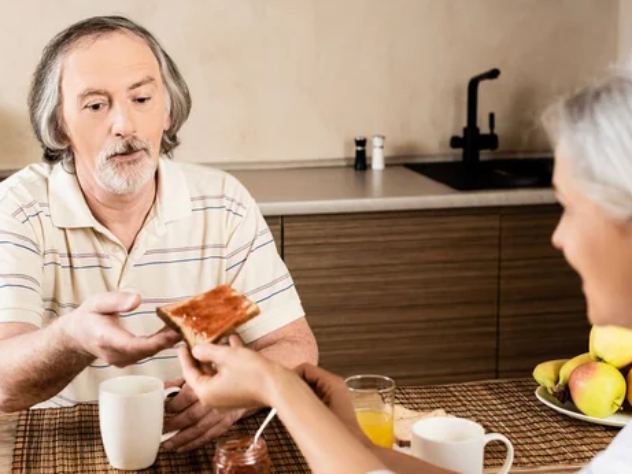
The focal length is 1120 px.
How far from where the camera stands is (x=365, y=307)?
3.24 meters

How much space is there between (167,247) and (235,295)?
0.65 metres

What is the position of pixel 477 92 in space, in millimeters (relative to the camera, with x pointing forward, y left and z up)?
(3823, -552, 494)

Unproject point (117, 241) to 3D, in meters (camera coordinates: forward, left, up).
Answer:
(2.18, 0.39, -0.01)

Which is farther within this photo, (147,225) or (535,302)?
(535,302)

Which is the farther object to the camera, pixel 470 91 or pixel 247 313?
pixel 470 91

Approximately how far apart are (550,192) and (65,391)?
1714mm

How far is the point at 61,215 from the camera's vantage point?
84.9 inches

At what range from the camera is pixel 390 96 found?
149 inches

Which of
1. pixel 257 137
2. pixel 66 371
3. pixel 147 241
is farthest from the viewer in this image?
pixel 257 137

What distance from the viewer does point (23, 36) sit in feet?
11.5

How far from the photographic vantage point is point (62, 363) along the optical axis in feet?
5.91

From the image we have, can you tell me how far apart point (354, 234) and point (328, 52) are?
31.5 inches

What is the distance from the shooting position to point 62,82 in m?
2.21

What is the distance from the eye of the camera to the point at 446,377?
3.38m

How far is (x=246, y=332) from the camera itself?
2.18m

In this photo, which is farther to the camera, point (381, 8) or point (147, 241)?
point (381, 8)

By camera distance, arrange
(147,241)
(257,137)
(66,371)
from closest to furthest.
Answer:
(66,371) < (147,241) < (257,137)

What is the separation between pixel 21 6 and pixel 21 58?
0.16m

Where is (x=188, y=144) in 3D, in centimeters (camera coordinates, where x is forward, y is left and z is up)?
(368, 42, 31)

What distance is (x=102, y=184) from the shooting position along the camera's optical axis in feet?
7.04

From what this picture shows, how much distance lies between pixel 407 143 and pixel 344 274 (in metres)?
0.78

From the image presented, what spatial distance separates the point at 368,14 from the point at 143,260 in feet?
5.85
